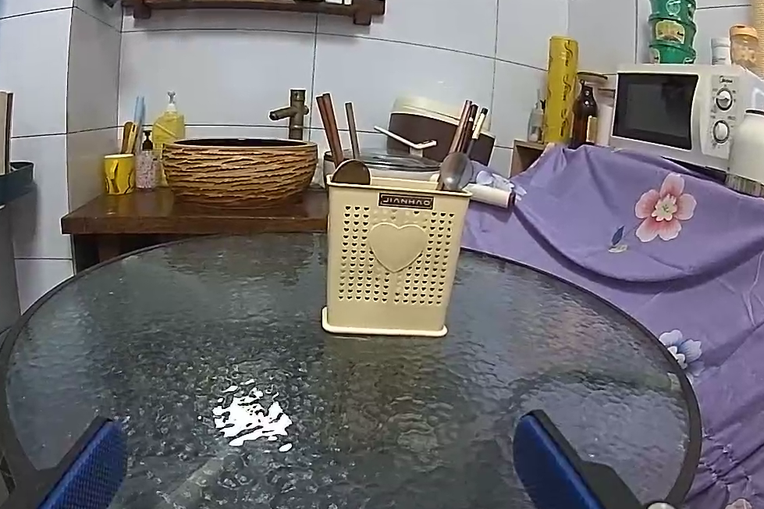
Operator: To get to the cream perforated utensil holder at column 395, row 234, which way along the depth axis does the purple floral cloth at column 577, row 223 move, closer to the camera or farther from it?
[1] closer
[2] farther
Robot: 1
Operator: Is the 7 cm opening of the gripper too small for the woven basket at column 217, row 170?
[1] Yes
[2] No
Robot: 1
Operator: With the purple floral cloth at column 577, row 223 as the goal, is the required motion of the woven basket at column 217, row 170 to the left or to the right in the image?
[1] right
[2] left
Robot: 1
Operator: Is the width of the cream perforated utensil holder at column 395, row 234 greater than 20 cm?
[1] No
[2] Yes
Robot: 1
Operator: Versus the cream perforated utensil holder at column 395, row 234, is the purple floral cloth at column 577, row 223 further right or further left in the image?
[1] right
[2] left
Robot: 1
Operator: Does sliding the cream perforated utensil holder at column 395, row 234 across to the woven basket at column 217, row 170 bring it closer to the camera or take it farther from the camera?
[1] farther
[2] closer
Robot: 1
